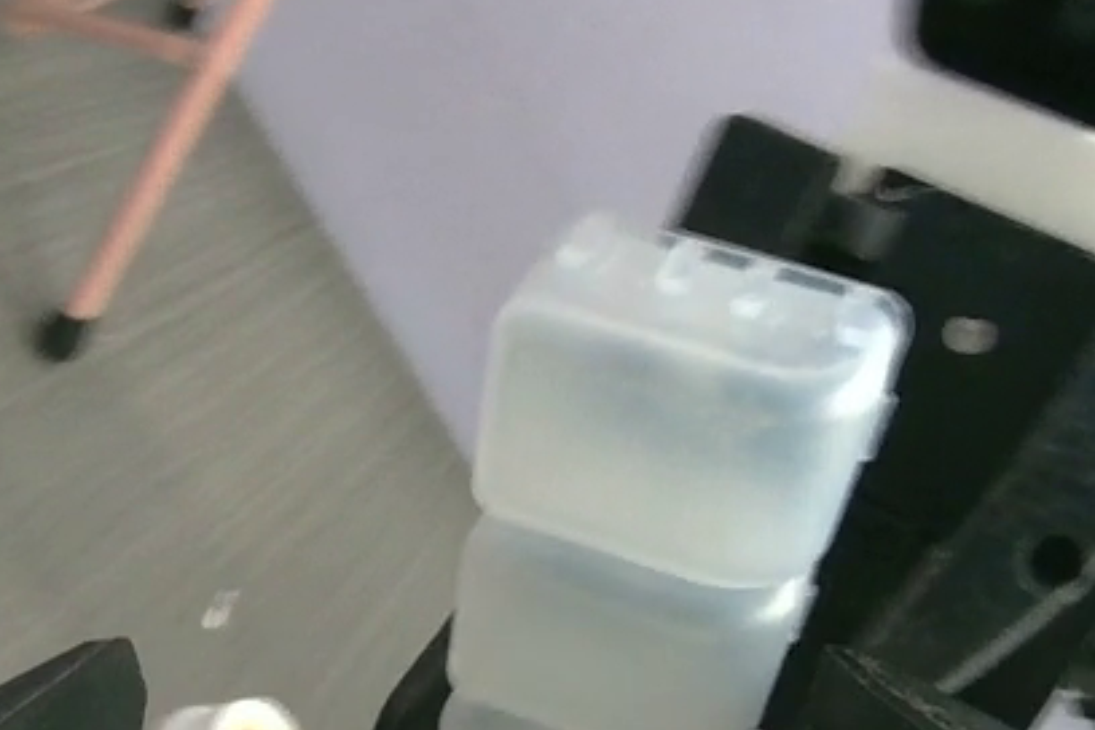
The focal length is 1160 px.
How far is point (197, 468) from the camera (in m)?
0.596
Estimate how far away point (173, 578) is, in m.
0.555
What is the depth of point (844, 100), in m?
0.663
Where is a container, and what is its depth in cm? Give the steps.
Position in the image: (696, 360)
Edges: (493, 351), (864, 458)
Size in the image = sqrt((864 - 493)^2 + (458 - 351)^2) = 386 px
Actual size: about 3.9 cm
Distance = focal length * actual size / size in the image = 1160 * 3.9 / 386 = 11.7 cm
